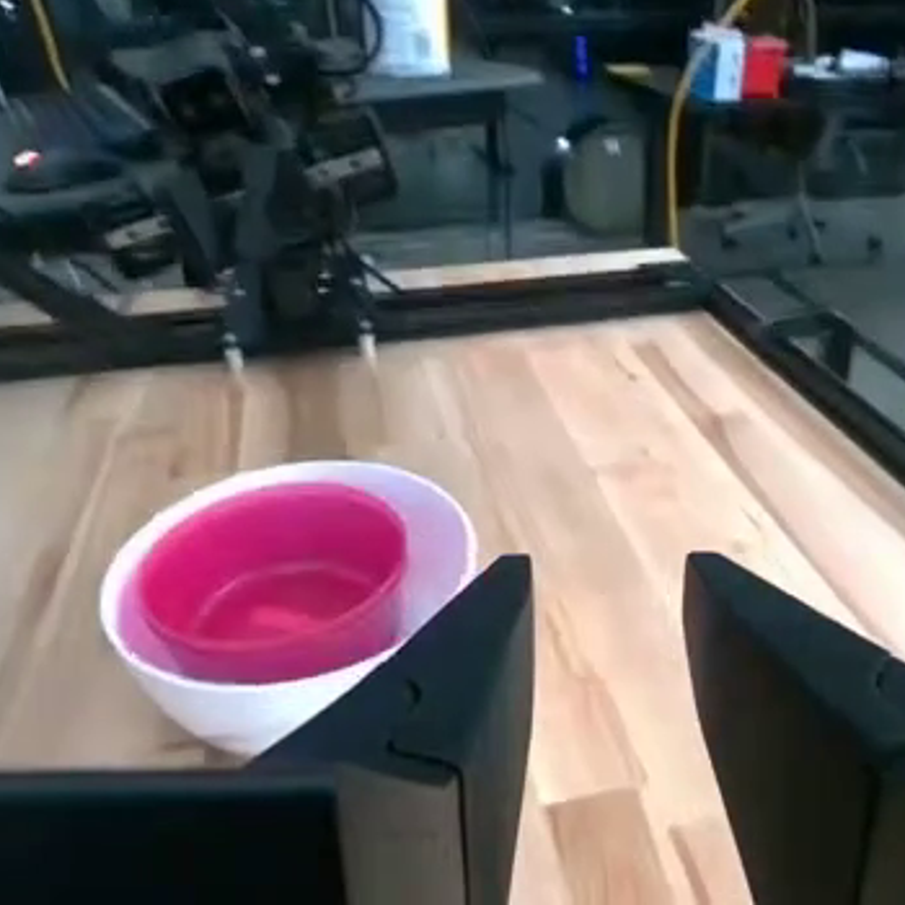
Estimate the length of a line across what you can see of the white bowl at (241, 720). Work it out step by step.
Physical span ≈ 15.9 cm
Edges: (143, 689), (411, 474)
Span in pixels = sqrt((411 - 143)^2 + (689 - 474)^2) = 344 px
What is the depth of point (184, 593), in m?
0.40
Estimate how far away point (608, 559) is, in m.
0.47
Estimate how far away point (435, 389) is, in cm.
65.0
